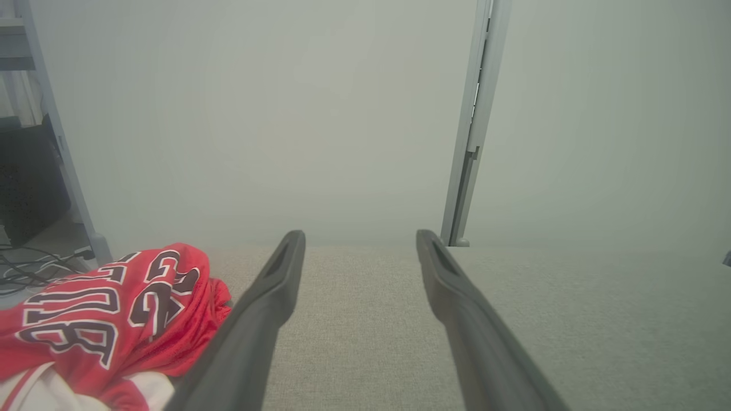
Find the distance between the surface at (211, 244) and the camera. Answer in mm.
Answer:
739 millimeters.
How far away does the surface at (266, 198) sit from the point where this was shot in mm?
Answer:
Close to 705 millimeters.
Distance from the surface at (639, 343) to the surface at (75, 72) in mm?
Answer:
Looks like 1072 millimeters.
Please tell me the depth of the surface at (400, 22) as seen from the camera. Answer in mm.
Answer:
About 583 millimeters.
